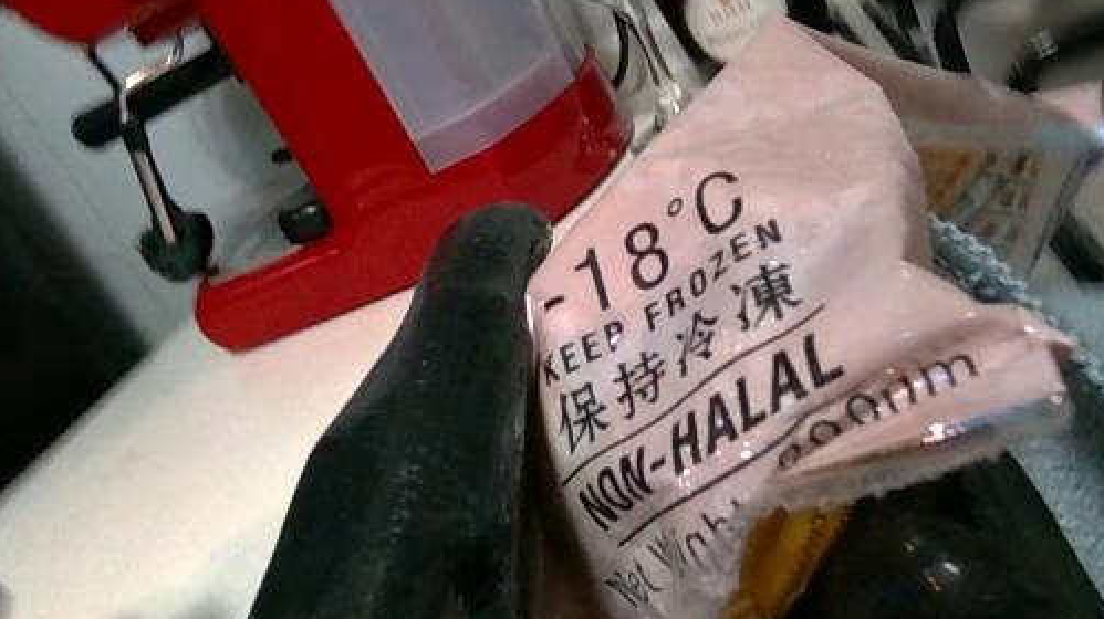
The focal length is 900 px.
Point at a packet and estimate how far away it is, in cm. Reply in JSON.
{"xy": [757, 363], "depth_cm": 5.8}
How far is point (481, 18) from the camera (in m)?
0.435
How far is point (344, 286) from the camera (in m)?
0.472
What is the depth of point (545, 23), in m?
0.466
